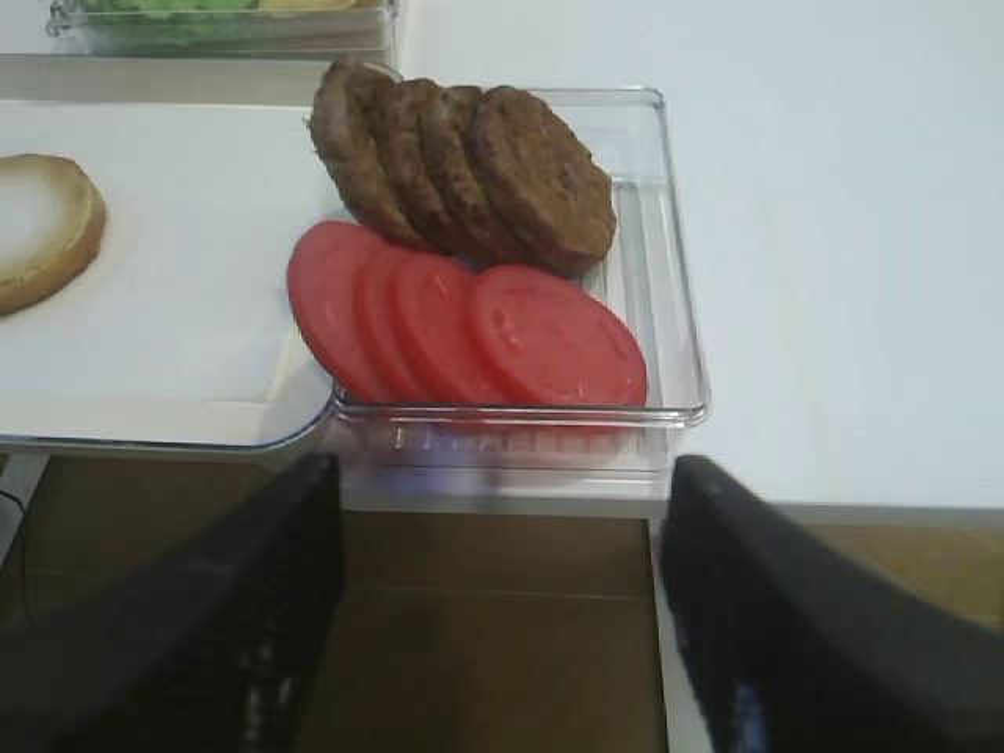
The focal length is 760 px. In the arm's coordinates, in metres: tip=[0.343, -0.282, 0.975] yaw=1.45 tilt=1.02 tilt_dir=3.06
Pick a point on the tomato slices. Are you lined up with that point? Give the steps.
Tomato slices: at (479, 330)
Spot straight below the gripper: (526, 724)
Error right in the image ≈ -0.014 m
Error up in the image ≈ 0.127 m
Image right, in the arm's axes = (cos(yaw), sin(yaw)) = (cos(1.45), sin(1.45)) = (0.121, 0.993)
Image up, in the arm's axes = (-sin(yaw), cos(yaw)) = (-0.993, 0.121)
Move = error right × image right + error up × image up = -0.014 × (0.121, 0.993) + 0.127 × (-0.993, 0.121) = (-0.128, 0.001) m
Goal = tip + move = (0.343, -0.282) + (-0.128, 0.001) = (0.215, -0.281) m
Distance to move = √((-0.128)² + 0.001²) = 0.128 m
Lined up (within 0.02 m)? 0.128 ≥ 0.02, so no
